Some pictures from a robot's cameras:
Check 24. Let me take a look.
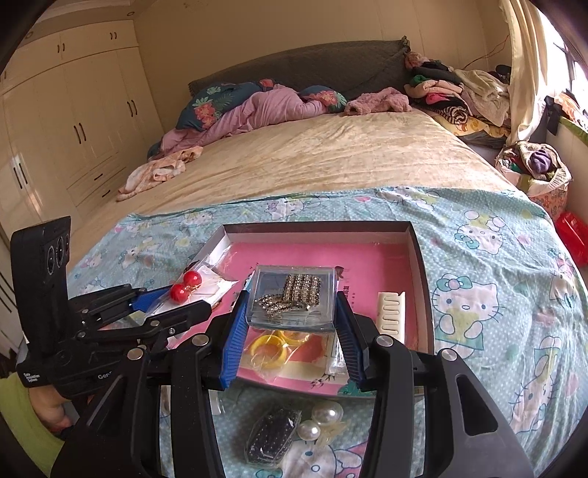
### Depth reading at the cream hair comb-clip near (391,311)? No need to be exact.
18 cm

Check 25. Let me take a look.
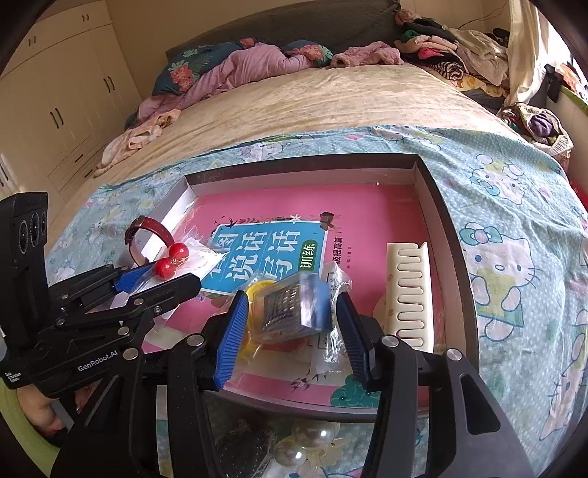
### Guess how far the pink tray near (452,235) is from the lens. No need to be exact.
13 cm

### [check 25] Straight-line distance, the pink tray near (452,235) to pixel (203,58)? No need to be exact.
154 cm

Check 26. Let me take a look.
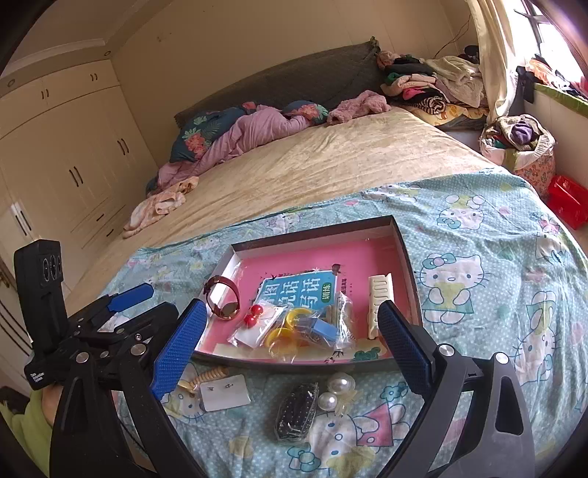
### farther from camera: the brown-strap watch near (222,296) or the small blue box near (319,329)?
The brown-strap watch

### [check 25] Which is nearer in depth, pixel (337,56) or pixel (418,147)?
Pixel (418,147)

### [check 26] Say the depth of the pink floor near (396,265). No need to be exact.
29 cm

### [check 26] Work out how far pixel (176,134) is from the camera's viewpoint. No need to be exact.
220 cm

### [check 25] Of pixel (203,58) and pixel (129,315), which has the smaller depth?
Pixel (129,315)

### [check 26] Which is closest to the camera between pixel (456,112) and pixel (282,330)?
Pixel (282,330)

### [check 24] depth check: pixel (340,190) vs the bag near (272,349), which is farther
Pixel (340,190)

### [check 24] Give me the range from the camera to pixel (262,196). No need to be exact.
50 cm

